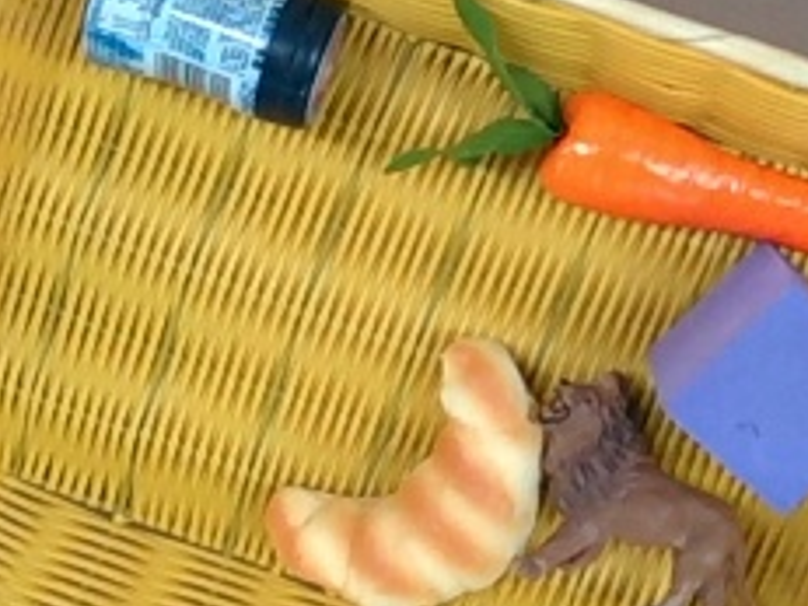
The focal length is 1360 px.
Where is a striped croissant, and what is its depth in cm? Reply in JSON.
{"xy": [397, 499], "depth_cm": 50.3}
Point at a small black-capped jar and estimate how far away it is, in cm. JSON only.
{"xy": [218, 29], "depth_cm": 44.6}
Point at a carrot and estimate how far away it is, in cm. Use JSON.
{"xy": [715, 173], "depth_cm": 46.9}
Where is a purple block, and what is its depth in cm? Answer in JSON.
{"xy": [778, 376], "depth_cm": 44.8}
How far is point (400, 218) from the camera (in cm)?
50.6
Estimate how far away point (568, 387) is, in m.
0.491
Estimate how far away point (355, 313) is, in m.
0.513
